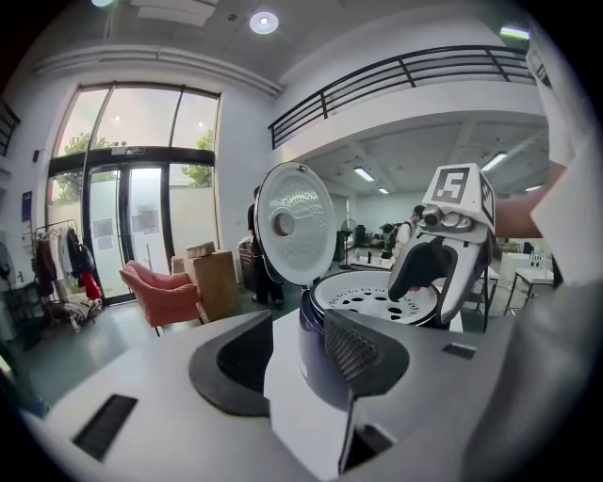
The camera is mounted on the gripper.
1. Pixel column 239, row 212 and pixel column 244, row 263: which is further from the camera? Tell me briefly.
Probably pixel column 239, row 212.
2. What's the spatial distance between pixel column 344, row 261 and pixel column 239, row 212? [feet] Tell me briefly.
Close to 12.0 feet.
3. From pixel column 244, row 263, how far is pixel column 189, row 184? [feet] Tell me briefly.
Straight line: 6.3 feet.
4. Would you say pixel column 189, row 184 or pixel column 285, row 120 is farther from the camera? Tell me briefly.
Pixel column 285, row 120.
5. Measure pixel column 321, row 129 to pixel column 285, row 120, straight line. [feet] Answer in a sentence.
My estimate is 4.6 feet.
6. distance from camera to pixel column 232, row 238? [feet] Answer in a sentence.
It's roughly 9.0 feet from the lens.
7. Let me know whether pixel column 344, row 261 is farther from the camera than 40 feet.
no
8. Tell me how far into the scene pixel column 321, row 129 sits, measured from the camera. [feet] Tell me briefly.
Approximately 6.6 feet.
